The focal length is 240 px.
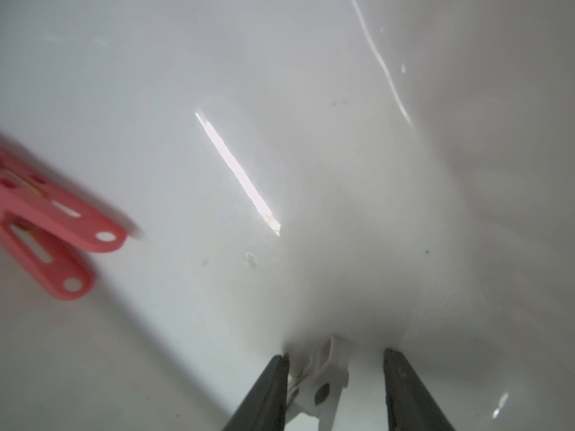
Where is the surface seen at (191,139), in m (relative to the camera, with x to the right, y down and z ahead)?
(-0.028, -0.021, 0.076)

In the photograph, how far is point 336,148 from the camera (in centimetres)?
7.1

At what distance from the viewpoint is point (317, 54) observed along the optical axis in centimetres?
6.3

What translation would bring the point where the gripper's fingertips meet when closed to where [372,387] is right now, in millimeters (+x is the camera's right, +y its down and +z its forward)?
(21, 15, 7)

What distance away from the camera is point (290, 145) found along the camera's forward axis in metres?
0.072

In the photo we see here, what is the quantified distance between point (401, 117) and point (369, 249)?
4.0cm

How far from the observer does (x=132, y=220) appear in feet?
0.292

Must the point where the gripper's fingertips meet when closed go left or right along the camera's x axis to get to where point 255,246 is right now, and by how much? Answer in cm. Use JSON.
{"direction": "left", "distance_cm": 2.6}

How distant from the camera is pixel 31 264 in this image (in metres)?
0.095

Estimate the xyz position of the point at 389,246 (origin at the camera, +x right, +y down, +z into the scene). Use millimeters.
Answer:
(35, 10, 79)

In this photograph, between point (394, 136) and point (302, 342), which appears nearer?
point (394, 136)

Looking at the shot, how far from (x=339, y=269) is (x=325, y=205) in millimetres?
23

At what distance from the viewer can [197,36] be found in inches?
2.62

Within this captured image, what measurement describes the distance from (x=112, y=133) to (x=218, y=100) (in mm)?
35

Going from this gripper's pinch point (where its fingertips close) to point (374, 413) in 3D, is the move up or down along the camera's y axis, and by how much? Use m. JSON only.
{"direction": "down", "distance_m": 0.030}

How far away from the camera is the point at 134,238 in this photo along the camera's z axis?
0.300 ft

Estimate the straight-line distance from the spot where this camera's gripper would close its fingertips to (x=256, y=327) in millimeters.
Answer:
30

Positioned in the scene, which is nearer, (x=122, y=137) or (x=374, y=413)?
(x=122, y=137)

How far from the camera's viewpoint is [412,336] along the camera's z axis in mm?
88

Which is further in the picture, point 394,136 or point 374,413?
point 374,413

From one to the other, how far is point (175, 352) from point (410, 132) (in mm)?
123

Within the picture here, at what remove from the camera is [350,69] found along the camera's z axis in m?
0.063

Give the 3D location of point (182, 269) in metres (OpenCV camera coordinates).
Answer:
(-0.038, 0.019, 0.094)

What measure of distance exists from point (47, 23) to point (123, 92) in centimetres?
2.2
